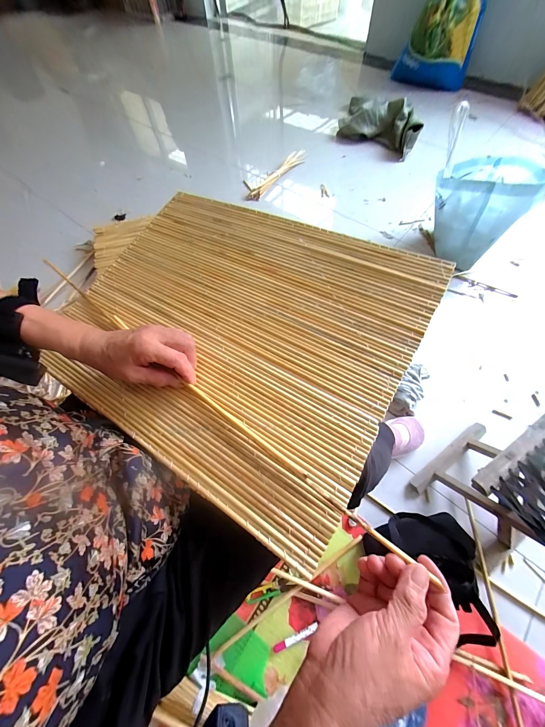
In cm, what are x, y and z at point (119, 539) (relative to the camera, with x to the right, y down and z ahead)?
(-15.2, 17.5, 25.5)

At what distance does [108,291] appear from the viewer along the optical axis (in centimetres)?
44.5

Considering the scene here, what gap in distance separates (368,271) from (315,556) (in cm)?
36.0

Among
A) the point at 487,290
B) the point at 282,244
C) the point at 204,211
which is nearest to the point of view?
the point at 282,244

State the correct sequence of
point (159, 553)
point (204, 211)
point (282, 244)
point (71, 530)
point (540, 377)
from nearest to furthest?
point (71, 530) → point (159, 553) → point (282, 244) → point (204, 211) → point (540, 377)

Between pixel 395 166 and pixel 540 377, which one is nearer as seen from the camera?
pixel 540 377

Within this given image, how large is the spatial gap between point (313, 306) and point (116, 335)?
0.265 meters

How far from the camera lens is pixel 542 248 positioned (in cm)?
102.8

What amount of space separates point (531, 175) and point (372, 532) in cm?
135.9

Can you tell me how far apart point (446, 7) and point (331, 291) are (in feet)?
8.711

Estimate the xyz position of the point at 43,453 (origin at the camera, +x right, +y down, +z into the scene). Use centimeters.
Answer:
(-18.7, 7.3, 21.0)

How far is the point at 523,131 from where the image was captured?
1.532 metres

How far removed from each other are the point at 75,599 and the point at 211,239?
47.5 cm

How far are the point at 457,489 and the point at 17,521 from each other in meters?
0.789

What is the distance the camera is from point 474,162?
0.943 metres

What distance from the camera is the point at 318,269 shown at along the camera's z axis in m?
0.399

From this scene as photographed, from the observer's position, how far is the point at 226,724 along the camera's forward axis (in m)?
0.181

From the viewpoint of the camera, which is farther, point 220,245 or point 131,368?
point 220,245

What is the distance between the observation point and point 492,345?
87.9cm

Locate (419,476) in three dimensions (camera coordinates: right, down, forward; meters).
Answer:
(0.387, 0.299, 0.679)

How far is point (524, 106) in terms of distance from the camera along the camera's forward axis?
5.142ft

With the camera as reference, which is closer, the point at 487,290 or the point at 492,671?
the point at 492,671

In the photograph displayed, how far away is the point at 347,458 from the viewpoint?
0.947 ft
